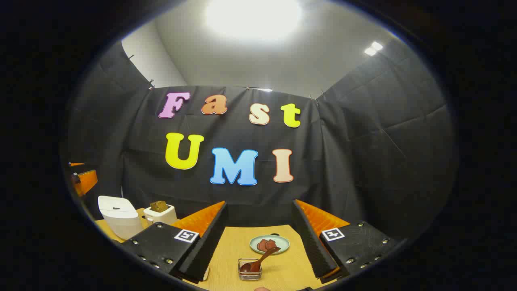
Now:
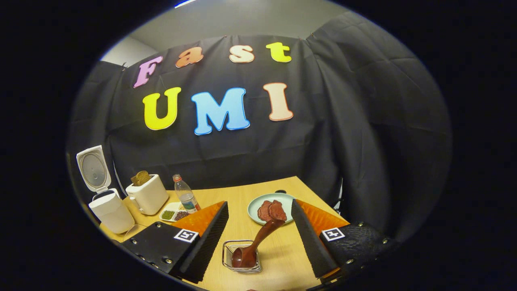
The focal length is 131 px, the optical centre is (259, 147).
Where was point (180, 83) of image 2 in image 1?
[203, 132]
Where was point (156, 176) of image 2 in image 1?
[172, 207]
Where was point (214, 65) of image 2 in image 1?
[235, 120]
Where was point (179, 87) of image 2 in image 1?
[202, 136]
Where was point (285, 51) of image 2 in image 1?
[296, 115]
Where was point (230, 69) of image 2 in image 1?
[248, 129]
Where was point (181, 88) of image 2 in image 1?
[204, 138]
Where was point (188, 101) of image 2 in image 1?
[209, 152]
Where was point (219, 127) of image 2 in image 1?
[231, 181]
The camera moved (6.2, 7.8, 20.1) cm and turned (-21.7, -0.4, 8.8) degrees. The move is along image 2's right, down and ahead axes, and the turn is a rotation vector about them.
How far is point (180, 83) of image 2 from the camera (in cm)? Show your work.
Match in image 1: (203, 132)
Lens distortion: too large to triangulate
Depth by eye ≈ 67.4 cm
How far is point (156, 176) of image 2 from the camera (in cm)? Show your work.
Match in image 1: (172, 207)
Lens distortion: too large to triangulate
Depth by eye ≈ 50.5 cm
